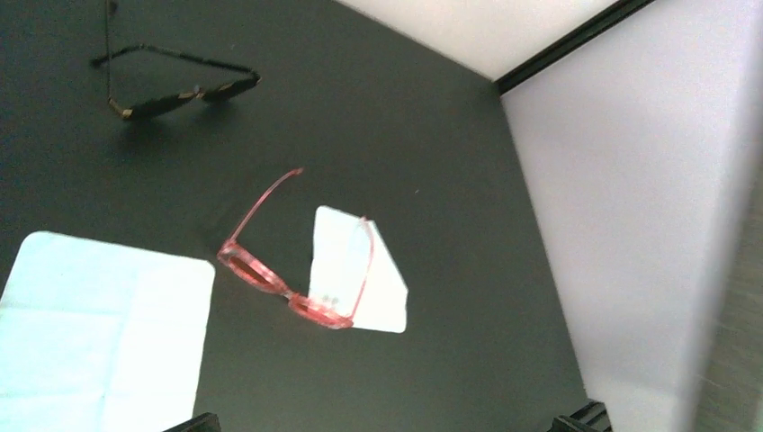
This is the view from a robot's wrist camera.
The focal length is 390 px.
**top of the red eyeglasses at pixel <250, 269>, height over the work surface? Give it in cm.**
It reaches 3.6 cm.

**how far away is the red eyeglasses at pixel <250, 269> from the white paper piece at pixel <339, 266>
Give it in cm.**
Looks like 10.7 cm.

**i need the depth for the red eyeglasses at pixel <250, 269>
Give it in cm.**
The depth is 37.7 cm.

